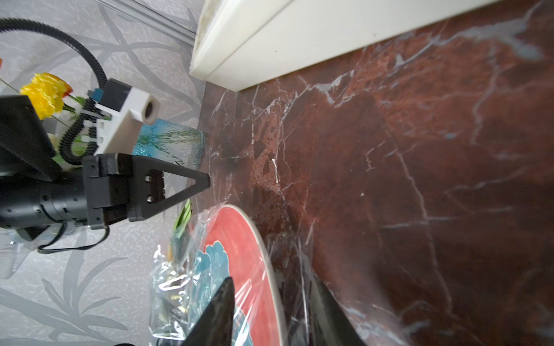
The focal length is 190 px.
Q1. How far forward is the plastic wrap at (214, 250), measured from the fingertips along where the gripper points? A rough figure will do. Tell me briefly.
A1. Approximately 12 cm.

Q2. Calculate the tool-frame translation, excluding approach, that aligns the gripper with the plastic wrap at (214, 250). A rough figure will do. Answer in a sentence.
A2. The gripper should go 7 cm left and 10 cm down.

